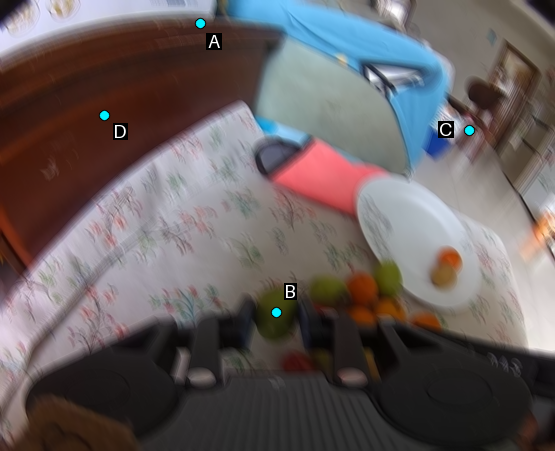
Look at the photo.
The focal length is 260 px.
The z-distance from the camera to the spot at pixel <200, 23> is 18.0 cm.
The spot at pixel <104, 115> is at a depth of 16.6 cm.
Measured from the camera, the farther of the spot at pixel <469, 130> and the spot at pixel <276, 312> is the spot at pixel <469, 130>.
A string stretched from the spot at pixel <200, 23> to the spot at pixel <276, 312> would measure 26.7 cm.
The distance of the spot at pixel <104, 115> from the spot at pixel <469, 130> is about 297.1 cm.
